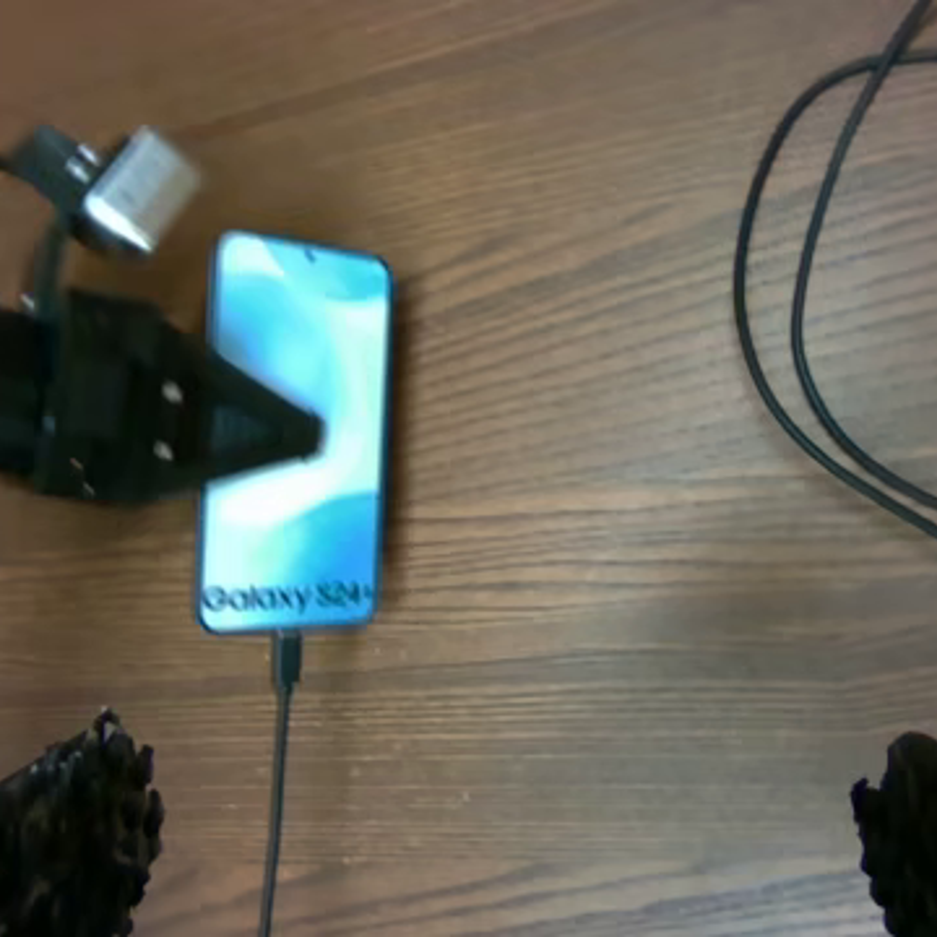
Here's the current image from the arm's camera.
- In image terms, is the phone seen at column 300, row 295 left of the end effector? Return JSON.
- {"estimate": true}
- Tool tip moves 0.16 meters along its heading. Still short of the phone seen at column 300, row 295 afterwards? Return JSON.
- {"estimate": true}
